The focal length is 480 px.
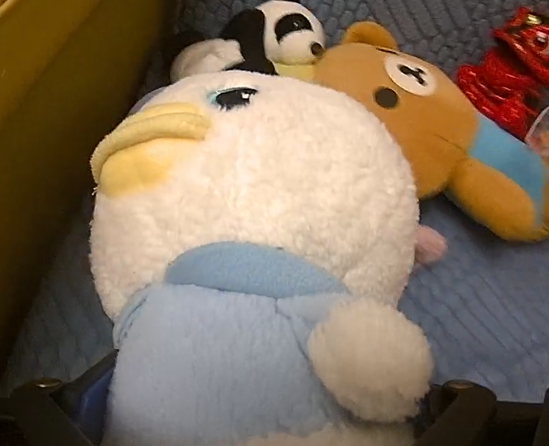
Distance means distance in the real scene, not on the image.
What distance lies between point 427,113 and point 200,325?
0.616 ft

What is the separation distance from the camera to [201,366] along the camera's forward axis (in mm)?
100

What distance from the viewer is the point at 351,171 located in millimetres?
126

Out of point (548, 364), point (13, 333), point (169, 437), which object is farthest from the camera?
point (548, 364)

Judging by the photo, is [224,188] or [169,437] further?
[224,188]

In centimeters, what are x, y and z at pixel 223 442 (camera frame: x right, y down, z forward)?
(-1.0, 4.5, 9.0)

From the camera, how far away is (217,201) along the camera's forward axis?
4.76 inches

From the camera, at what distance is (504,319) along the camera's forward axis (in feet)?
0.813

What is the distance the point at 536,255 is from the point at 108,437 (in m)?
0.288

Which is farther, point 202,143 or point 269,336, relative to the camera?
point 202,143

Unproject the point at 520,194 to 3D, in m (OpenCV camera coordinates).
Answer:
(0.146, -0.020, 0.255)

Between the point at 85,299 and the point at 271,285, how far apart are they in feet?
0.428

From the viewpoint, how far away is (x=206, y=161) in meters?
0.124

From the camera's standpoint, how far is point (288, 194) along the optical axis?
12.2cm

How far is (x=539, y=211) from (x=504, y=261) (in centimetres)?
3.9

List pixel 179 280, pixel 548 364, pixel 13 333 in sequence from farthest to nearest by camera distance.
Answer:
pixel 548 364, pixel 13 333, pixel 179 280

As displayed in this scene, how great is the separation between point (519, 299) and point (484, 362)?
0.180 feet

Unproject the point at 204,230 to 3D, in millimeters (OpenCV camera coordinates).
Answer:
(-18, 2, 119)

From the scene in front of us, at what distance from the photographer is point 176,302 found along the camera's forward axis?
11.0cm

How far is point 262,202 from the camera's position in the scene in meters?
0.121

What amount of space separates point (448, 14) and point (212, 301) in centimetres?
30.1

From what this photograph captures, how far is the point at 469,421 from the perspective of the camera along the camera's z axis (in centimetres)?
8.3

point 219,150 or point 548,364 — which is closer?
point 219,150
